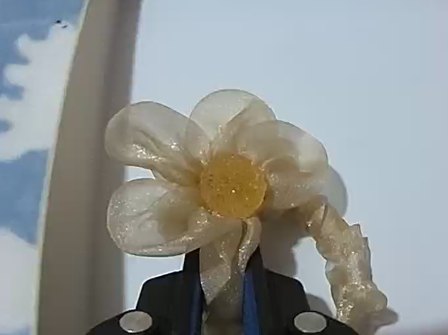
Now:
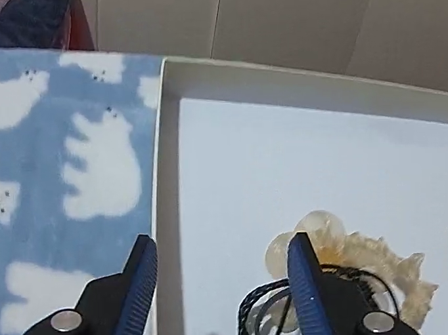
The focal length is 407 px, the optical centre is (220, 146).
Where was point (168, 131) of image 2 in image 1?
[121, 32]
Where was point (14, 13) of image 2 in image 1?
out of view
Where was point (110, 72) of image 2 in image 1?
out of view
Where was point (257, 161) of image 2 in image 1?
[242, 45]
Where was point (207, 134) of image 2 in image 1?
[174, 23]
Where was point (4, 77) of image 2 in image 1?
out of view
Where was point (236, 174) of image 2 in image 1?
[210, 67]
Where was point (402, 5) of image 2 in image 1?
out of view
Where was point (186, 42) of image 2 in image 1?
out of view
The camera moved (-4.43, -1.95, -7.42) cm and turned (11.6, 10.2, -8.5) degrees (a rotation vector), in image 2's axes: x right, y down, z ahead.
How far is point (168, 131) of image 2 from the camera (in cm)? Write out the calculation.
Same point in image 1: (121, 32)
Lens distortion: too large to triangulate
Depth ≈ 26.9 cm
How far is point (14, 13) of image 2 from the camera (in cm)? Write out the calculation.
Same point in image 1: out of view, so can't triangulate
Depth ≈ 78.3 cm
